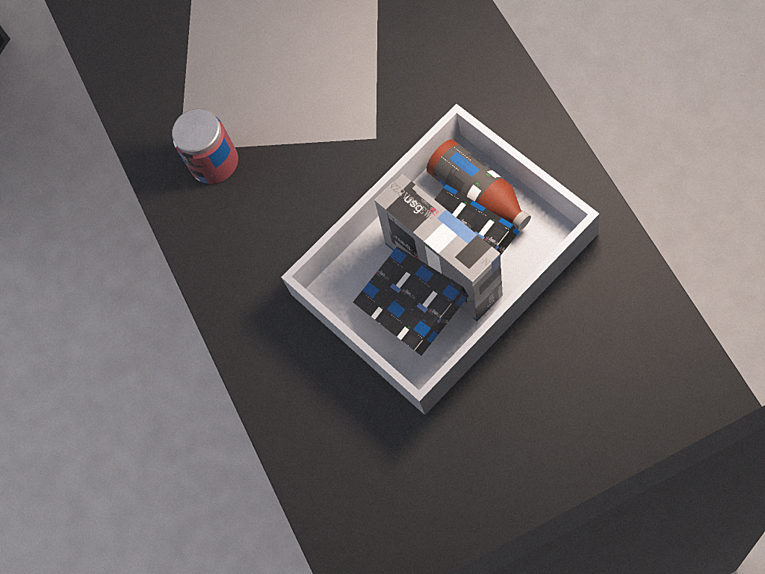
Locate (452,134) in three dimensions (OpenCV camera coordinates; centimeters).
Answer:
(11.5, -25.0, 205.8)

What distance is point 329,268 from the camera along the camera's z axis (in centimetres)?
202.5

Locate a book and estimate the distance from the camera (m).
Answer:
[423,288], 1.908 m

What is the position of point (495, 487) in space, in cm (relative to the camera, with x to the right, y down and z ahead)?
(16.8, 29.8, 185.8)

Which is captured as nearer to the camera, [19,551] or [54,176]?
[19,551]

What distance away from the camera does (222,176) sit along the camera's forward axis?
209.7 cm

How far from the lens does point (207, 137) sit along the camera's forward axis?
201.5 cm

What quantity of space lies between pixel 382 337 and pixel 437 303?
0.436 ft

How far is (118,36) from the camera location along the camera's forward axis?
225.7 cm

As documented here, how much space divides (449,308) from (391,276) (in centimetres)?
13.1

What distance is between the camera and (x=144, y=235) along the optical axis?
124.21 inches

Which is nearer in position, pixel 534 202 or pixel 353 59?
pixel 534 202

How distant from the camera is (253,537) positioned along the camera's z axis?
111.39 inches

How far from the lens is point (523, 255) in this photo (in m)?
1.985

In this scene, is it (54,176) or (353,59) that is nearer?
(353,59)

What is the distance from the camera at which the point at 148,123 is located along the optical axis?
7.151ft

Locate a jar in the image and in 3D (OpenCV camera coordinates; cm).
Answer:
[205, 146], at (-28.5, -22.6, 200.9)

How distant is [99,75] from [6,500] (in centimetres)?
119.5

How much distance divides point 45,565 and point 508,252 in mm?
1486
